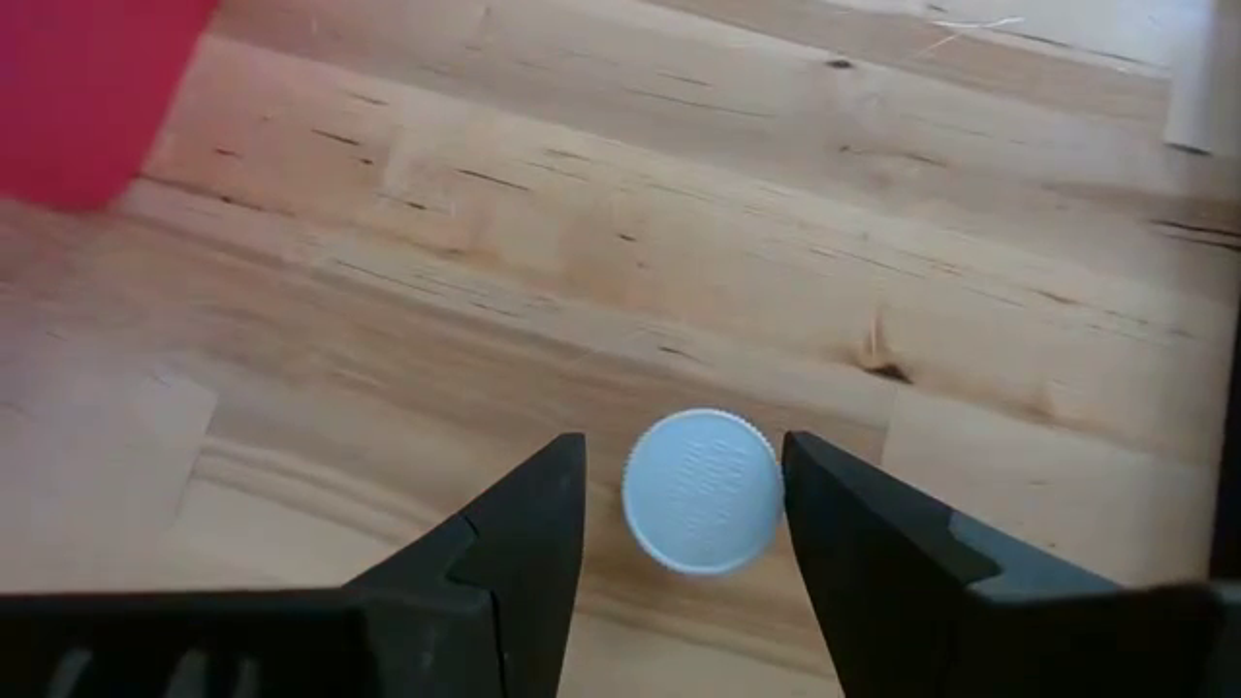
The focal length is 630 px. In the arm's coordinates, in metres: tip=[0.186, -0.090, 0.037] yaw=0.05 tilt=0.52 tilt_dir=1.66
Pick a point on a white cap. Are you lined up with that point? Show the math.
White cap: at (704, 483)
Where the gripper would land: (696, 456)
Gap right in the image ~ 0.001 m
Gap up in the image ~ -0.004 m
Image right, in the arm's axes = (cos(yaw), sin(yaw)) = (cos(0.05), sin(0.05)) = (0.999, 0.050)
Image up, in the arm's axes = (-sin(yaw), cos(yaw)) = (-0.050, 0.999)
Move = gap right * image right + gap up * image up = 0.001 * (0.999, 0.050) + (-0.004) * (-0.050, 0.999) = (0.001, -0.004) m
New position = tip + move = (0.186, -0.090) + (0.001, -0.004) = (0.187, -0.094) m
Distance to move = sqrt(0.001**2 + (-0.004)**2) = 0.004 m
Lined up (within 0.02 m)? 0.004 < 0.02, so yes
